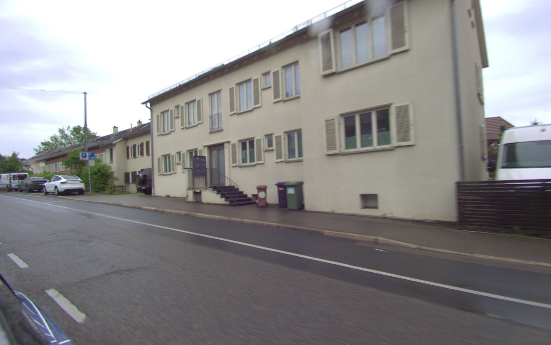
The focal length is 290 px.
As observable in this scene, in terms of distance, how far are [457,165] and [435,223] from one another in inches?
62.3

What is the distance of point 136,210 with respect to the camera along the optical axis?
13749mm

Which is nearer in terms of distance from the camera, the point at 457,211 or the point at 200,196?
the point at 457,211

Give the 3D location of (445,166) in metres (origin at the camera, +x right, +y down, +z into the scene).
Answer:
(4.49, -0.17, 7.74)

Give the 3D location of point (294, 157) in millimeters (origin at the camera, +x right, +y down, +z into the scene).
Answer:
(805, -652, 12615)

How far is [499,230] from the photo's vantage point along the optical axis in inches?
255

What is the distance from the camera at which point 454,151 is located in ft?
24.9

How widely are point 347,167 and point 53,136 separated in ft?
275

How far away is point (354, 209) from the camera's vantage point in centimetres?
937

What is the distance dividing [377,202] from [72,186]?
23828mm

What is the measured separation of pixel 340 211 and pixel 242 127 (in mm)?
6979

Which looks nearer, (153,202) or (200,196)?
(200,196)

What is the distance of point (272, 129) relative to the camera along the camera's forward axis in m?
13.1

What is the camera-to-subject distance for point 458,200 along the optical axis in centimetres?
755

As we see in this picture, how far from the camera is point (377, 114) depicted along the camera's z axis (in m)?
10.8

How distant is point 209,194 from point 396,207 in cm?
853

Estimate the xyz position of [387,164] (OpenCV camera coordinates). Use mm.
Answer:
(3343, -215, 8688)

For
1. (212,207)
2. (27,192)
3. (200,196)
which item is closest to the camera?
(212,207)

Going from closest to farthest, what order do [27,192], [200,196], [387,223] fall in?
1. [387,223]
2. [200,196]
3. [27,192]

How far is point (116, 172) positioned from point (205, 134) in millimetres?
20915

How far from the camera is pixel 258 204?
1214cm

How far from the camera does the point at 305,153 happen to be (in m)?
11.9

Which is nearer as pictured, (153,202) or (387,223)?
(387,223)
